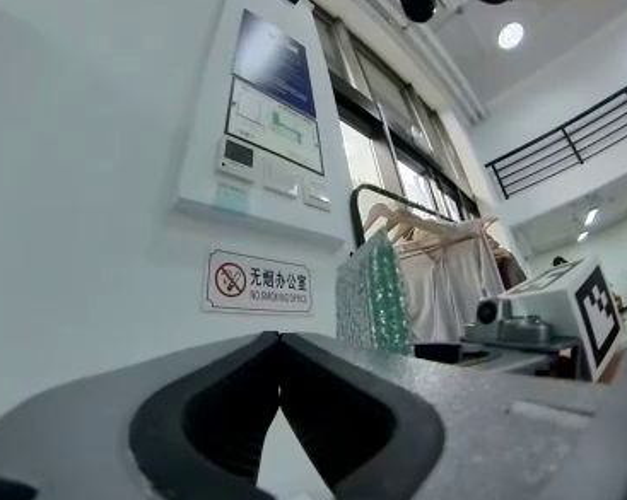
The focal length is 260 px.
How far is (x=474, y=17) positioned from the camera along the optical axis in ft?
10.372

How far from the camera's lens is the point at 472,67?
4084 mm

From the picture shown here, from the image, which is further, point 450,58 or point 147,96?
point 450,58

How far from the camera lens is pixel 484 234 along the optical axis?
0.808 meters

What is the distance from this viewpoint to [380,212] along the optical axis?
0.806 meters

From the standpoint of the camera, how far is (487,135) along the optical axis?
4.833m

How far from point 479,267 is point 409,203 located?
1.118 ft

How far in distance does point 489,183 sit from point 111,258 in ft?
17.223

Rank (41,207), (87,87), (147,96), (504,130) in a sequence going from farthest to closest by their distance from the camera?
(504,130) > (147,96) > (87,87) > (41,207)

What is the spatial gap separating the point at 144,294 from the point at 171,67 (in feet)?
1.736

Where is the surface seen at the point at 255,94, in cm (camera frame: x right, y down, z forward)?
(-14.6, -40.7, 58.7)

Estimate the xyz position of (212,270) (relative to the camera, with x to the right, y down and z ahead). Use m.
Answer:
(-0.180, 0.041, 0.445)

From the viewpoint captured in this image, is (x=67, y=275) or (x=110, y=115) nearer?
(x=67, y=275)

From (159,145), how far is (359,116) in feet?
5.653

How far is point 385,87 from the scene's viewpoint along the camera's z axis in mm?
3243

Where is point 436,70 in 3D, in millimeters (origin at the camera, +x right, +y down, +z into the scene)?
(2356, -3144, 3854)

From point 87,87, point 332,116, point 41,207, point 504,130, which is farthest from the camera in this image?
point 504,130

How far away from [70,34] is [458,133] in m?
5.430

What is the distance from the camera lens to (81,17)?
302mm

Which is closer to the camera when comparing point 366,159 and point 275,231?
point 275,231

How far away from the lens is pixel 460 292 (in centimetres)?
84.3

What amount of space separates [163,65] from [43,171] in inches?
14.95

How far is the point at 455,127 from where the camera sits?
4.345 meters
